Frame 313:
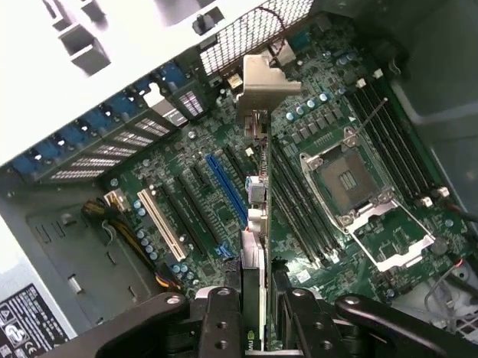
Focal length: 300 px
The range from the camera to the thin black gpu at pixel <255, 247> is 148 millimetres.
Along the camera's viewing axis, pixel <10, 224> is 192 millimetres out.
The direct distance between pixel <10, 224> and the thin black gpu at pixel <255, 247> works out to 162 millimetres.
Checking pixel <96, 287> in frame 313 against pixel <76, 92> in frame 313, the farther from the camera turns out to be pixel <96, 287> in frame 313.
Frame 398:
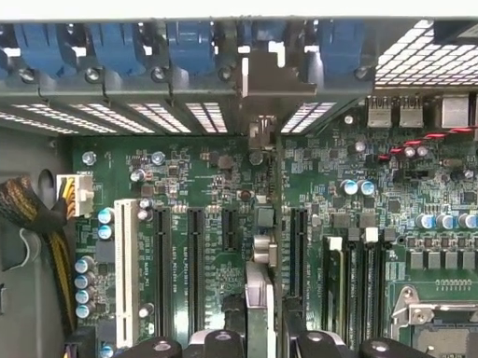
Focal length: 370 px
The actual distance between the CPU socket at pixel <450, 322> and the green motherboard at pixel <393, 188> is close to 89 millimetres.
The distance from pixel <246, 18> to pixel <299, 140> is 153 millimetres.
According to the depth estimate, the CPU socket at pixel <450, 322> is 216 millimetres from the camera.
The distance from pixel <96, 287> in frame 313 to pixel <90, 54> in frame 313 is 231 millimetres.
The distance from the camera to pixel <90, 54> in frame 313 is 311 millimetres.
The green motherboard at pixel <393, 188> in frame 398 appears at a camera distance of 219 millimetres.
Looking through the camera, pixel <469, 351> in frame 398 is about 216 millimetres away.
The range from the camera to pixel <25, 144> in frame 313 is 181 millimetres.
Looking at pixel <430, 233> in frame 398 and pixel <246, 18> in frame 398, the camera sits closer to pixel <246, 18> in frame 398.
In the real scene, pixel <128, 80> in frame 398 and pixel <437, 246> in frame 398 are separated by 199 millimetres, point to point.
